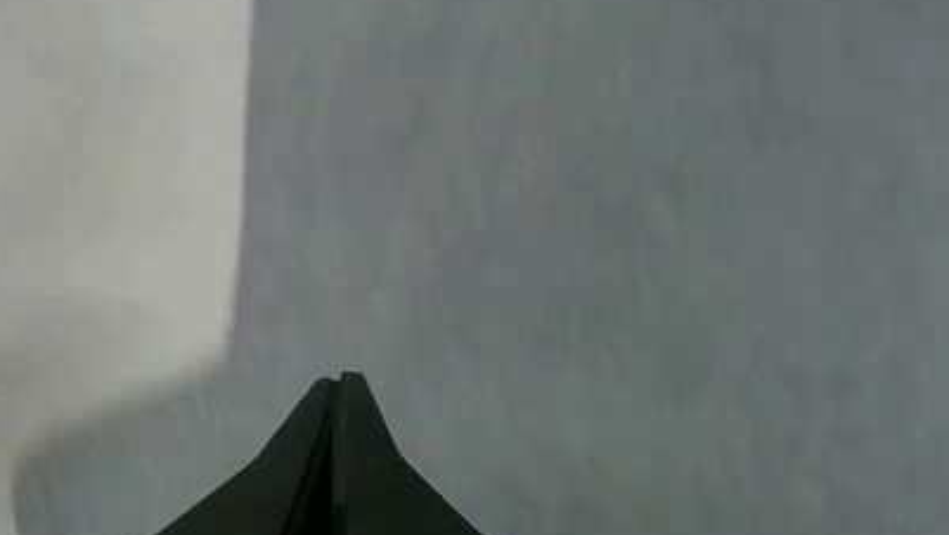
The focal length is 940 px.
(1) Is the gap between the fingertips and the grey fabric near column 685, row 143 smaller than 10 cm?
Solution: No.
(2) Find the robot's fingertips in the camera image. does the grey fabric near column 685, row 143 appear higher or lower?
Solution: Higher.
